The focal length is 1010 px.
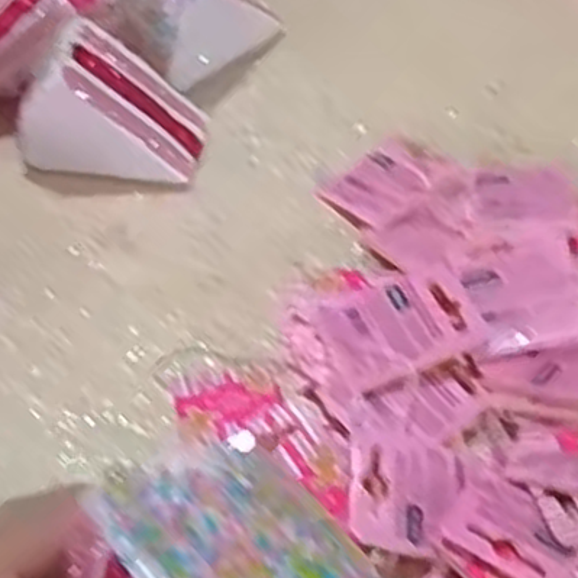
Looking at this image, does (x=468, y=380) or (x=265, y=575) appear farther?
(x=468, y=380)

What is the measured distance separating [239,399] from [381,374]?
0.194ft

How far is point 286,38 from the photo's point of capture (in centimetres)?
59.3

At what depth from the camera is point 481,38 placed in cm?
60.5

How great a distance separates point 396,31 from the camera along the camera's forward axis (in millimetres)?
604

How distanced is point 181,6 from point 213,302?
0.540ft

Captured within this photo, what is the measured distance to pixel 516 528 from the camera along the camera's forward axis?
38.6 cm

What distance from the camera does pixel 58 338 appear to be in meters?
0.45

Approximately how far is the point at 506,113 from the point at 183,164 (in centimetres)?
17.8

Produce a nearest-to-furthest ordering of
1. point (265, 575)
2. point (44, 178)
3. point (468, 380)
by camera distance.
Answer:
point (265, 575) → point (468, 380) → point (44, 178)

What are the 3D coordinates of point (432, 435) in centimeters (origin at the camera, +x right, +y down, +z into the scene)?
(5.5, 5.8, 41.0)

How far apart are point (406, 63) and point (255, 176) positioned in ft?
0.43

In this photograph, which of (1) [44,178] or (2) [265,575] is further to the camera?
(1) [44,178]

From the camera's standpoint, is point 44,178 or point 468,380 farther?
point 44,178

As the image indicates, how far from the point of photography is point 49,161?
1.658ft

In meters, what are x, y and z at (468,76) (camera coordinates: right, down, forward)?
(0.097, -0.118, 0.582)

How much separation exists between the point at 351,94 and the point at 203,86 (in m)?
0.08

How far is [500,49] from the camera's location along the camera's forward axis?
0.60 m

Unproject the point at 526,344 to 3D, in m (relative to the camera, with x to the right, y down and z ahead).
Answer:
(0.094, 0.022, 0.425)

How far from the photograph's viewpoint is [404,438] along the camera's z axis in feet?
1.33

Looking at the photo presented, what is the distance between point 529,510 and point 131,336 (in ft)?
0.60

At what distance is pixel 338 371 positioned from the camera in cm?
42.4

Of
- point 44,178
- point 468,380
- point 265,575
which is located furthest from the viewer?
point 44,178
